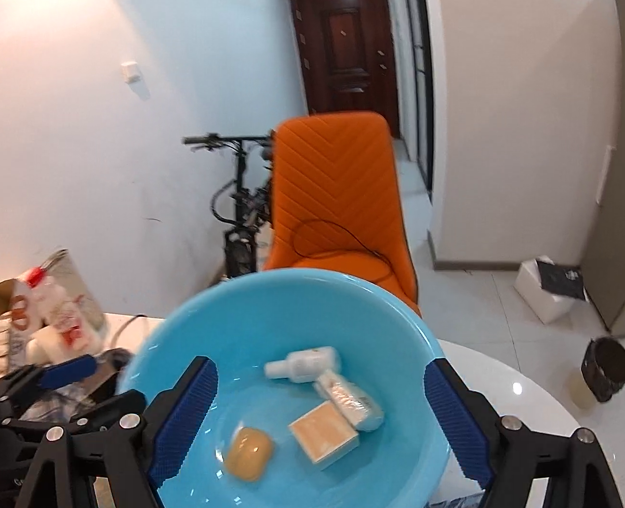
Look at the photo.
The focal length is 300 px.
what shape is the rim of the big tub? The tub's rim is round.
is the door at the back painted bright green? No, the door at the back is dark brown.
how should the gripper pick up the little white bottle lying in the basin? Close gently across the bottle's body, keeping the fingertips clear of the basin wall.
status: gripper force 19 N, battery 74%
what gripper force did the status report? 19 N
Is it more than 50 centimeters from the camera to the spot at pixel (305, 363)? Answer yes or no. No
